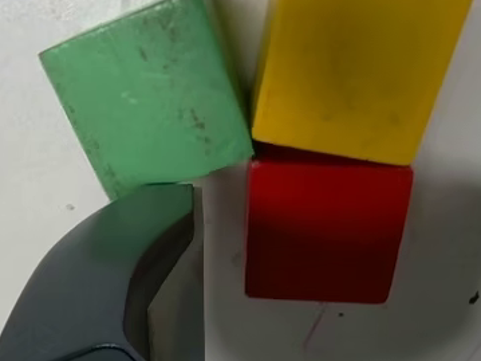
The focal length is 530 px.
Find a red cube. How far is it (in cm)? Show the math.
Pixel: (322, 228)
Opposite edges: (247, 219), (401, 242)
Apparent size = sqrt((401 - 247)^2 + (242 - 219)^2) = 156 px
True size: about 4.0 cm
Distance from the camera = focal length * true size / apparent size = 530 * 4.0 / 156 = 13.6 cm
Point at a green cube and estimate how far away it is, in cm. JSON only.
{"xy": [149, 86], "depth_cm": 12.3}
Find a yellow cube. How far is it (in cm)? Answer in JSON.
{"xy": [362, 55], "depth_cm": 11.7}
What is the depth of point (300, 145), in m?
0.127
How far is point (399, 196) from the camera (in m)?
0.130
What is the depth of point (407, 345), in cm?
20.0
